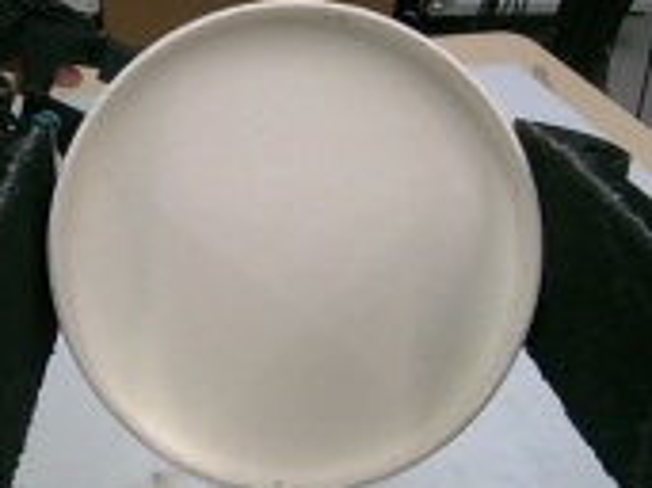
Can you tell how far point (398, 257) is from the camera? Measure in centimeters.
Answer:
9.7cm, roughly.
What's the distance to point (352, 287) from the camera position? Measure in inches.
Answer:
Around 3.8in.
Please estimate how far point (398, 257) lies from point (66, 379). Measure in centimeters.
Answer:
Somewhere around 29.9cm.
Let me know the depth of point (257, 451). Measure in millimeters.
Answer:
Somewhere near 94mm.
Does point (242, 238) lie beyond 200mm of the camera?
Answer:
no
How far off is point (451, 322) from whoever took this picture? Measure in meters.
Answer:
Approximately 0.097m.
